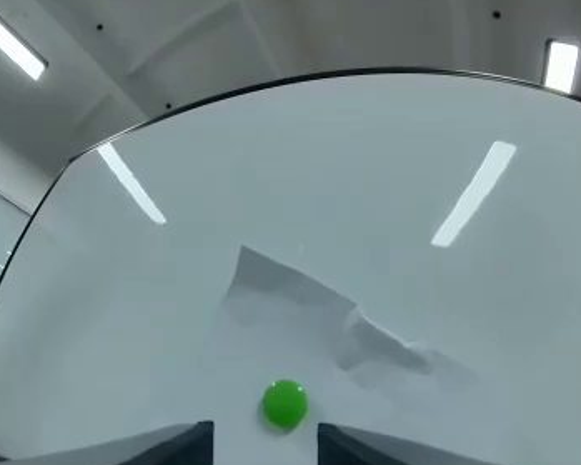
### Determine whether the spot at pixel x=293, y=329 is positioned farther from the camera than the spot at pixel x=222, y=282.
No.

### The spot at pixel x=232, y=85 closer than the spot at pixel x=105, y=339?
No.

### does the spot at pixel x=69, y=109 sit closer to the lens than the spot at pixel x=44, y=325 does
No.

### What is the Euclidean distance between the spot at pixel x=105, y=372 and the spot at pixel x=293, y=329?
About 185 millimetres, straight-line.

